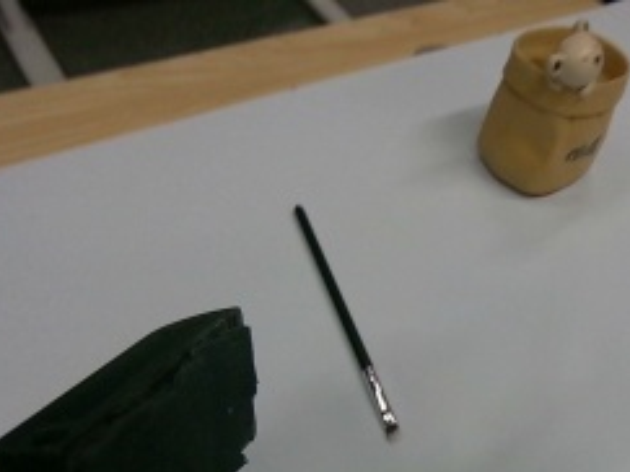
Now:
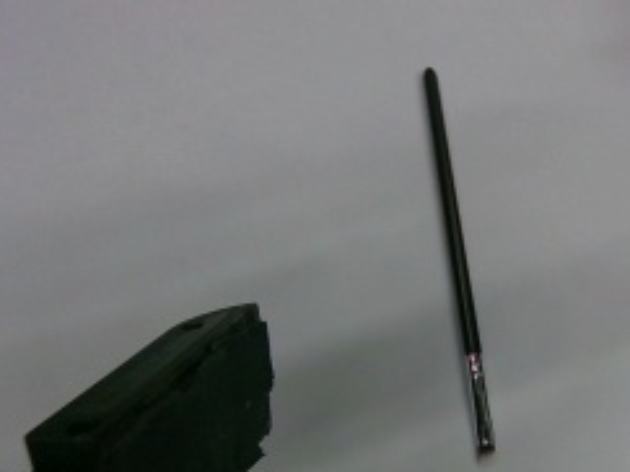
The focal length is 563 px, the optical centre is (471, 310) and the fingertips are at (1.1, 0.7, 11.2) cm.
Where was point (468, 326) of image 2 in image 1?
[358, 348]
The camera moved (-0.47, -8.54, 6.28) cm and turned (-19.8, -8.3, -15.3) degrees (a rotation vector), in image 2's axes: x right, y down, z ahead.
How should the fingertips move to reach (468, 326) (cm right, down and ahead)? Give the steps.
Match in image 1: (358, 348)
Lens distortion: small
With the camera's turn undone = (358, 348) rotated by (19.8, 8.3, 15.3) degrees = (458, 131)
Disparity in y = 131 - 326 = -195 px
Pixels from centre = 131 - 310 = -179 px
Depth = (focal length × move down - pixels from centre × move ahead) / disparity = (563 × (-8.54) - (-179) × 6.28) / (-195) = (-4808.02 - (-1124.12)) / (-195) = -3683.9 / (-195) = 18.9 cm
Right of the camera = (x - centre x) × depth / focal length = (468 - 471) × 18.9 / 563 = -0.1 cm
Down from the camera = (y - centre y) × depth / focal length = (326 - 310) × 18.9 / 563 = 0.5 cm
From the fingertips = (right, down, depth) - fingertips = (-0.1, 0.5, 18.9) - (1.1, 0.7, 11.2) = (-1.2, -0.2, 7.7) cm
Between the fingers? no
